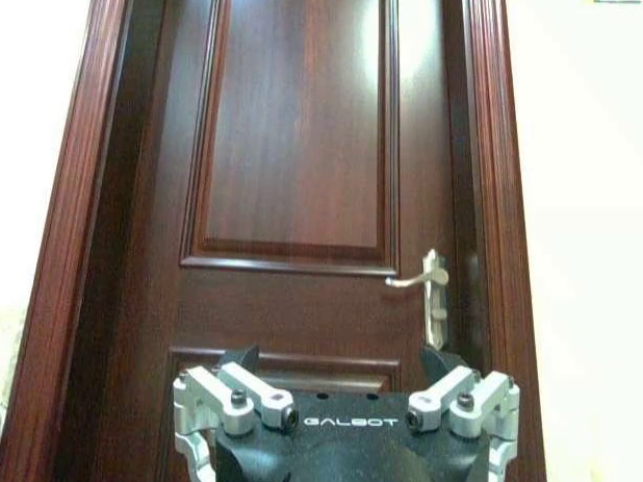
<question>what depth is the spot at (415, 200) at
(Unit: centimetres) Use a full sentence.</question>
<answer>Relative to the camera, the spot at (415, 200) sits at a depth of 69.0 centimetres.</answer>
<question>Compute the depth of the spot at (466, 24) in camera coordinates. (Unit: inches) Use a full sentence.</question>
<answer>The spot at (466, 24) is at a depth of 26.5 inches.</answer>
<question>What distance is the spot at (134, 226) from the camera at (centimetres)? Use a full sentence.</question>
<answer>In camera coordinates, the spot at (134, 226) has a depth of 68.0 centimetres.</answer>
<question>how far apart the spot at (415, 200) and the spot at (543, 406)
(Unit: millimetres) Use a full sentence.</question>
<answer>The spot at (543, 406) lies at a distance from the spot at (415, 200) of about 343 millimetres.</answer>
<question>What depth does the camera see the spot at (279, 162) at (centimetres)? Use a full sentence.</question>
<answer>The camera sees the spot at (279, 162) at a depth of 71.4 centimetres.</answer>
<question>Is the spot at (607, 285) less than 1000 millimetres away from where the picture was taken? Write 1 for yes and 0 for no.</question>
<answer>1</answer>
